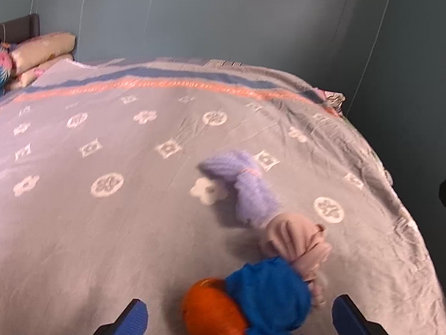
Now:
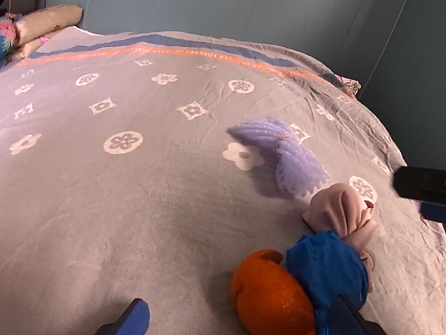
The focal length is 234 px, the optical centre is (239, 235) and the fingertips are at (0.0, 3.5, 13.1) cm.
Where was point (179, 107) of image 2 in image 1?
[157, 145]
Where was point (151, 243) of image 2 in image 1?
[126, 273]
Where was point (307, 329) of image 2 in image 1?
out of view
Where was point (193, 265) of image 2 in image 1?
[157, 290]
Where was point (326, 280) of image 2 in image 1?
[260, 303]
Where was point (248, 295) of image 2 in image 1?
[191, 315]
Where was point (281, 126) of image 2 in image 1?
[243, 159]
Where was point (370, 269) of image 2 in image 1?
[320, 289]
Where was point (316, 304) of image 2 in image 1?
[249, 322]
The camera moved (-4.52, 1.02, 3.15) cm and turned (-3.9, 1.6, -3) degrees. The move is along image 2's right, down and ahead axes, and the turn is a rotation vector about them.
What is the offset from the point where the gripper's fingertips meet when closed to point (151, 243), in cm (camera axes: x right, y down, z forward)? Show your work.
In image 1: (126, 273)
Lens distortion: too large to triangulate
Depth ≈ 15.4 cm
Right of the camera ≈ -6.1 cm
Down from the camera ≈ 0.6 cm
From the fingertips = (right, down, depth) − fingertips = (-6.1, 0.6, 15.4) − (0.0, 3.5, 13.1) = (-6.1, -2.9, 2.3) cm
Between the fingers? no
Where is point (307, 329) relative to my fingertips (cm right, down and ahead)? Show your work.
In image 1: out of view, so can't triangulate
Depth ≈ 11.3 cm
Right of the camera ≈ 3.6 cm
Down from the camera ≈ 5.0 cm
From the fingertips = (right, down, depth) − fingertips = (3.6, 5.0, 11.3) − (0.0, 3.5, 13.1) = (3.6, 1.5, -1.8) cm
Between the fingers? maybe
